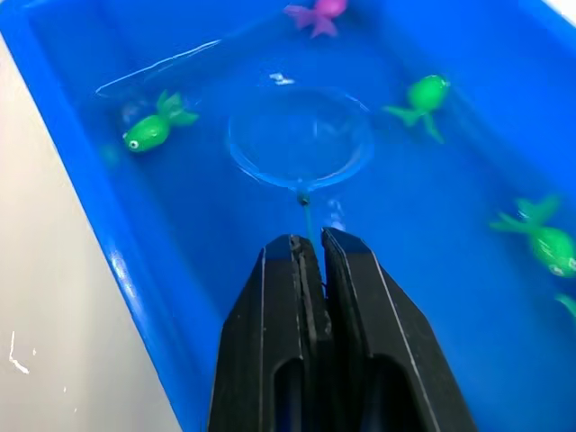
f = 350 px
How far do you reckon point (119, 132) is from the green fish at pixel (154, 129)? Tell me briefly.
=> About 2.0cm, straight-line.
I want to know how far the green fish at pixel (154, 129) is from the camera. Tell me briefly.
=> 17.2cm, roughly.
How much distance separates the camera from point (253, 280)? Tell me briefly.
=> Close to 6.8cm.
Point (322, 291) and point (329, 141): which of them is farther from the lens? Tell me briefly.
=> The more distant is point (329, 141).
How far into the scene is point (119, 132), counting from the camera? Tell me briefly.
=> The depth is 17.7cm.
Which is closer: point (356, 111), point (350, 312)? Tell me briefly.
=> Point (350, 312) is closer to the camera.
Tell me the distance from the viewpoint to point (384, 308). Tell me briefly.
=> About 6.2cm.
